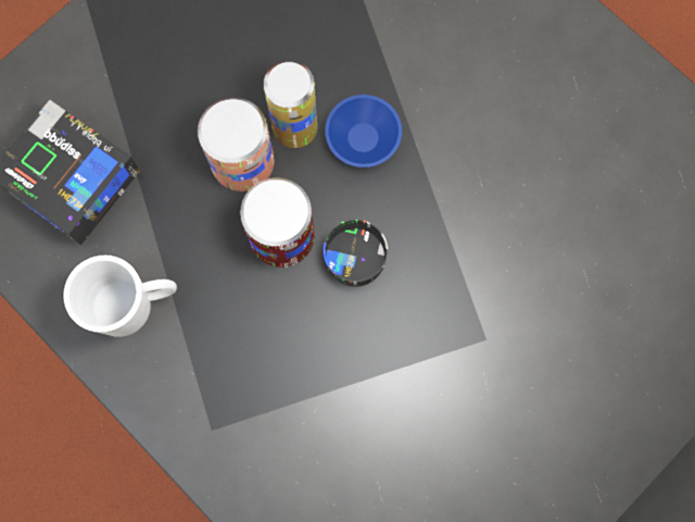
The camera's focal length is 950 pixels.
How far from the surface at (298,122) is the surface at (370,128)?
0.118 m.
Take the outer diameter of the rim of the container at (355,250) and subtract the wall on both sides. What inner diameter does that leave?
0.069 m.
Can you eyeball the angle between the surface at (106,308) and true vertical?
90°.
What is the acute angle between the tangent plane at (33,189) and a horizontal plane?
0°.
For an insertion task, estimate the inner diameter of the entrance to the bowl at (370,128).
0.081 m.
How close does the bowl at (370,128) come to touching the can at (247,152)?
0.063 m.
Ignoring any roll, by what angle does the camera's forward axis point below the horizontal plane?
77°.
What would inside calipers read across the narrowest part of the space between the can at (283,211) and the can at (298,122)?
0.070 m.
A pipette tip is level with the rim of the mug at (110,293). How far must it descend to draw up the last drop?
0.079 m.
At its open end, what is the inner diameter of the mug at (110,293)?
0.072 m.
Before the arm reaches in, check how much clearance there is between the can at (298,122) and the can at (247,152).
0.011 m.
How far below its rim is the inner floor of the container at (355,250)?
0.032 m.
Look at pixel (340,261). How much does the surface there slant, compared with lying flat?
0°.
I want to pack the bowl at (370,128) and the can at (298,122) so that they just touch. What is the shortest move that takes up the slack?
0.011 m.
